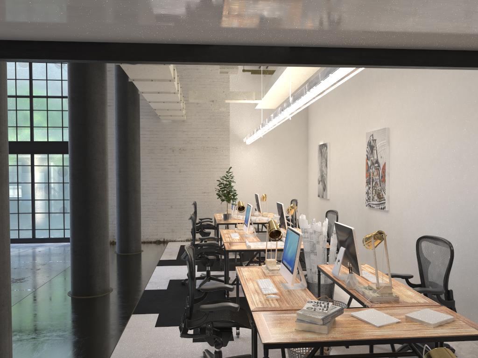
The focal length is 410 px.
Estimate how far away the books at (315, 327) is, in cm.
260.0
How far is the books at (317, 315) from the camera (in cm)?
260.3
